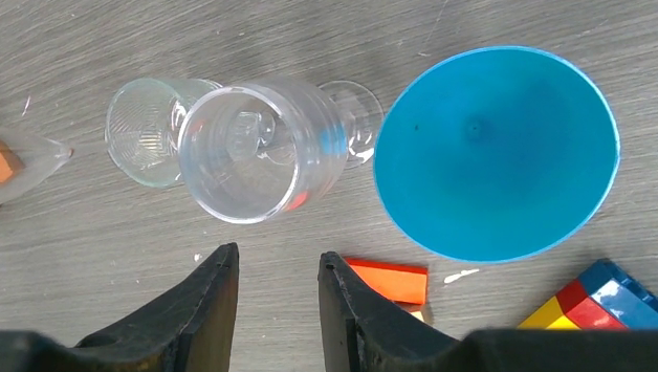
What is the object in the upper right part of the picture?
It is a round blue bowl or cup, seen from above.
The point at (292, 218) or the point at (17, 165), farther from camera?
point at (292, 218)
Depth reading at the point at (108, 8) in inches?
15.4
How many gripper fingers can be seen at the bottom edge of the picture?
There are two gripper fingers.
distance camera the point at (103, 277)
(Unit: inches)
18.0
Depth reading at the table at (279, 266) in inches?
15.6
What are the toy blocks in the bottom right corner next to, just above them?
They are next to the round blue container.
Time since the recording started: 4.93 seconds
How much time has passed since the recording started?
4.93 seconds have passed since the recording started.
